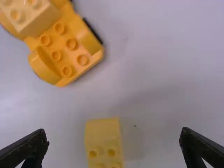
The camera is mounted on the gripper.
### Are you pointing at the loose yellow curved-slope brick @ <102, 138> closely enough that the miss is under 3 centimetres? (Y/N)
Y.

